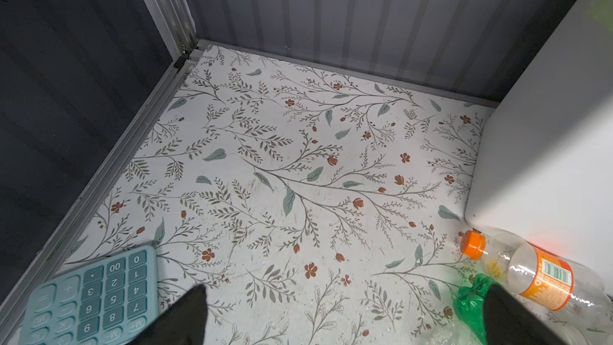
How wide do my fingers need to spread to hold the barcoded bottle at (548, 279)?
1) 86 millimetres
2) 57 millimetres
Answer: 2)
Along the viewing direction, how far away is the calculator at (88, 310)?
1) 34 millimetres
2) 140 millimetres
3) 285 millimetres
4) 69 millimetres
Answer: 3)
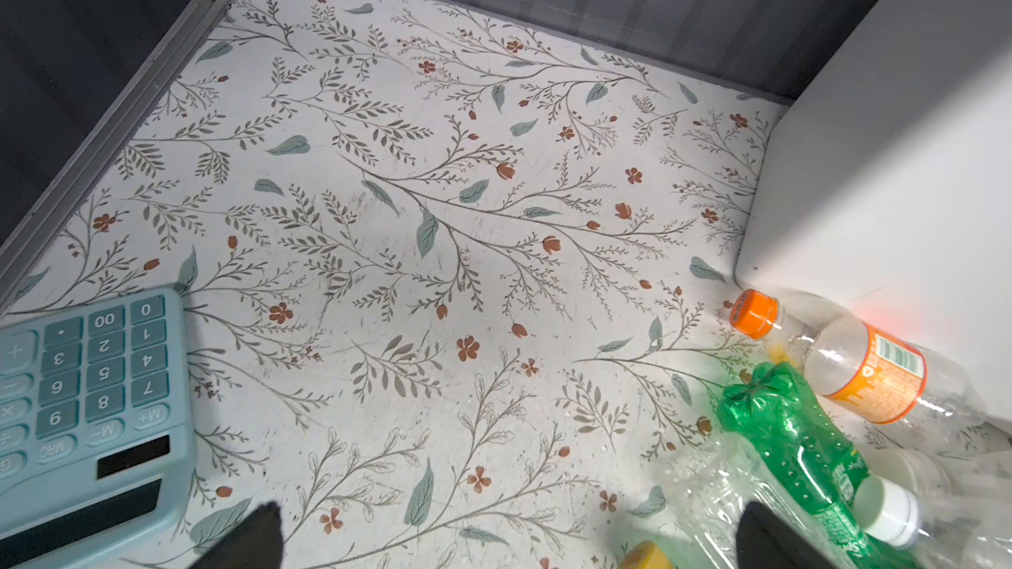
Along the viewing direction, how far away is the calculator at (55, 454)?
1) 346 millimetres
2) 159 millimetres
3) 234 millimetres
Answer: 3)
